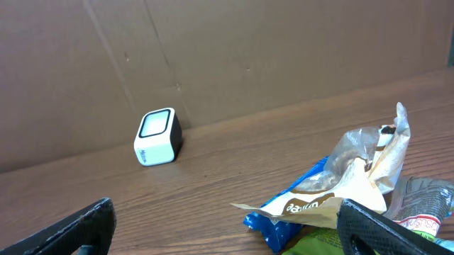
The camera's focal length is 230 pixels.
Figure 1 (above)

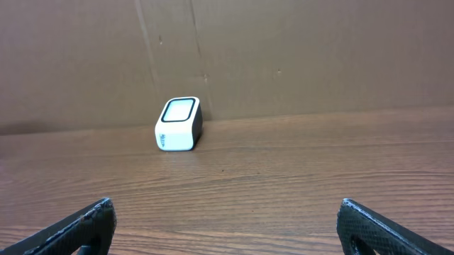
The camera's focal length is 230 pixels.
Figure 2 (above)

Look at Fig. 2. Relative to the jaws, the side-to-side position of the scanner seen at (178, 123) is 0.11 m left.
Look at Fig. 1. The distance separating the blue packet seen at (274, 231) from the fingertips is 0.18 m.
